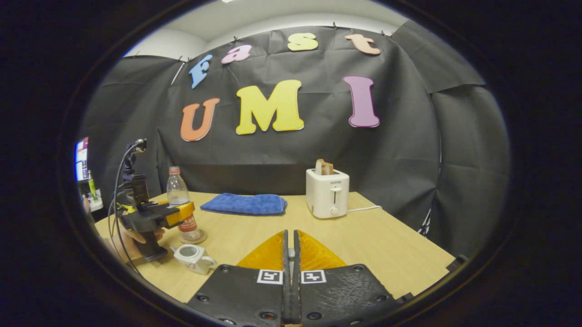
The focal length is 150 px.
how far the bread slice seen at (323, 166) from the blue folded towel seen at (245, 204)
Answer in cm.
Roughly 36.8 cm in a straight line.
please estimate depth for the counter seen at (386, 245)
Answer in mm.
It's about 288 mm away.
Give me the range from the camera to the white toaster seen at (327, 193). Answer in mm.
Roughly 477 mm.
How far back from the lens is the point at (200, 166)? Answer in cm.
83.8 cm from the camera.
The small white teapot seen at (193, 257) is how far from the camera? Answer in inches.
Roughly 7.7 in from the viewpoint.
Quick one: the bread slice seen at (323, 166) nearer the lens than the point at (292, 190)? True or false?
True
